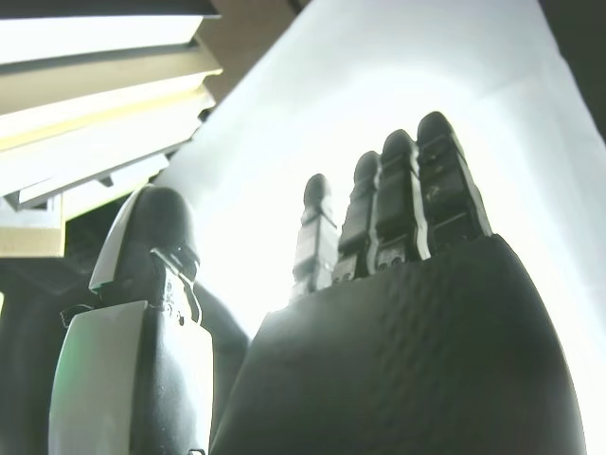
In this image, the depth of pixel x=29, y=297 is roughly 21.7in.
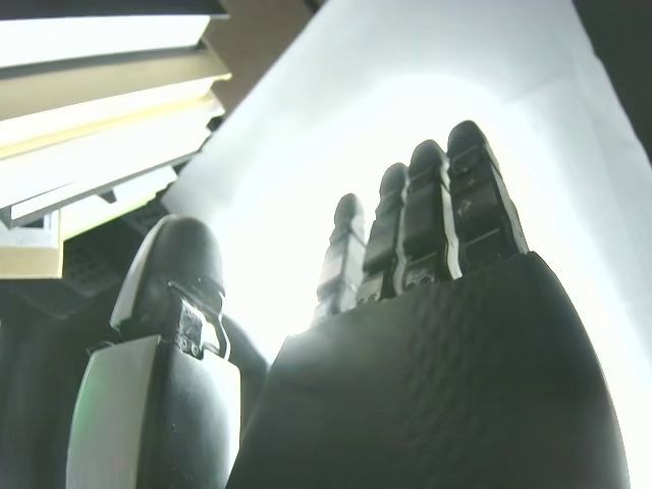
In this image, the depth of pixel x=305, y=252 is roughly 19.4in.
